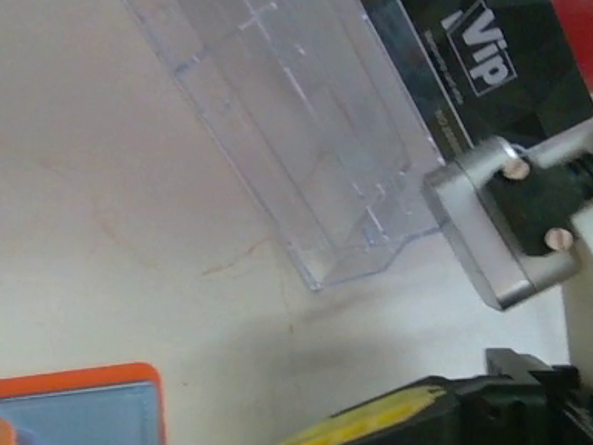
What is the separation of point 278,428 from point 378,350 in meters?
0.066

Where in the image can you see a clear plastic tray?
[273,86]

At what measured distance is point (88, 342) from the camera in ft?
0.561

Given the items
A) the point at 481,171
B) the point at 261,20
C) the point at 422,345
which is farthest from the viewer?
the point at 422,345

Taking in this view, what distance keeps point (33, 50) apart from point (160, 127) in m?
0.046

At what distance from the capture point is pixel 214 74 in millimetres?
225

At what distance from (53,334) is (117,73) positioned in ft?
0.284

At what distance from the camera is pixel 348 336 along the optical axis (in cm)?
25.0

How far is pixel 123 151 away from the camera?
0.192 meters

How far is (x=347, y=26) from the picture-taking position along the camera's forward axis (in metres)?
0.225

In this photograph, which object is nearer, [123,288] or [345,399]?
[123,288]

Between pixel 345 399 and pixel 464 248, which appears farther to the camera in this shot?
pixel 345 399

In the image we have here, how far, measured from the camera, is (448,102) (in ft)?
0.747

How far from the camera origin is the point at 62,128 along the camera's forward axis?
178 mm

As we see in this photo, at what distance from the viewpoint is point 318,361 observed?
235mm

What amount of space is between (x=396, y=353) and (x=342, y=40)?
0.135 metres

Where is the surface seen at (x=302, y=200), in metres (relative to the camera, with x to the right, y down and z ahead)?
(0.002, -0.008, 0.246)

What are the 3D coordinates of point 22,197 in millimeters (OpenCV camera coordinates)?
(-77, -7, 166)
